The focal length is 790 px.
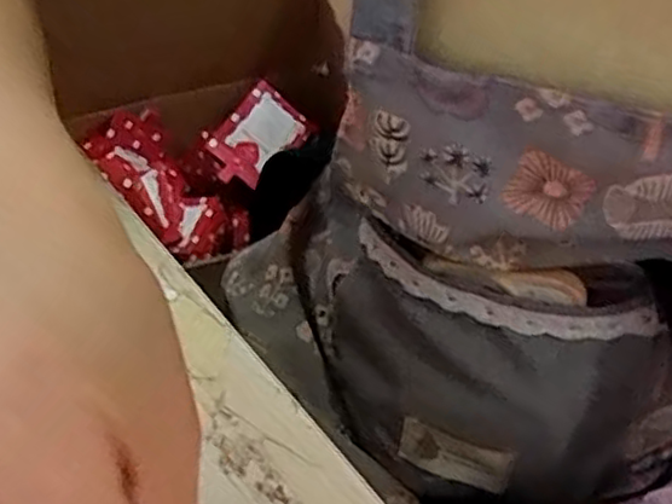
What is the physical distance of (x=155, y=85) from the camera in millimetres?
1029

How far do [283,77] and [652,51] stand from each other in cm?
93.9

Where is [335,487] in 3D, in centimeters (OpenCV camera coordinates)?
(0.0, 7.6, 25.6)

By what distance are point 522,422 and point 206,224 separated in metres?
0.756

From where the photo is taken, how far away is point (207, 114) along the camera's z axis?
1.116 metres

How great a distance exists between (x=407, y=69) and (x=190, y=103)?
0.856 meters

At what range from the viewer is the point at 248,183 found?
42.56 inches

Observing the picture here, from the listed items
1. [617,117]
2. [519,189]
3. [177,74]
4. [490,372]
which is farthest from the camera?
[177,74]

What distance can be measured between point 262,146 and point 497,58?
2.699ft

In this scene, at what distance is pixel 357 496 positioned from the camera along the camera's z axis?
254 mm

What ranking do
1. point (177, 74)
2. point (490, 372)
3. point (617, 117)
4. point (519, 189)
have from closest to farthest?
point (617, 117) → point (519, 189) → point (490, 372) → point (177, 74)

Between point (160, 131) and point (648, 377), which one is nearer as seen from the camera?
point (648, 377)

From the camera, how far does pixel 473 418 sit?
0.369m

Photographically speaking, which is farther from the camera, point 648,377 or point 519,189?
point 648,377

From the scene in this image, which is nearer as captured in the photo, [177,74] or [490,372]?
[490,372]

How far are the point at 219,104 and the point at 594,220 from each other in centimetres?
88.5

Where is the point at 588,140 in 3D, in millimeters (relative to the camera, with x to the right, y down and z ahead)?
(84, -37, 270)

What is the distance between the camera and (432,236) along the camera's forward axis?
0.325 m

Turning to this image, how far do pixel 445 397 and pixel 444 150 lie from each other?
13.2 cm

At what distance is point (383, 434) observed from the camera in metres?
0.403

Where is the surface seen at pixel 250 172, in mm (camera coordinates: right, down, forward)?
(-117, -110, 1080)

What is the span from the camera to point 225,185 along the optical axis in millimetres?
1066

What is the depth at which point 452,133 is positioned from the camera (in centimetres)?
28.3
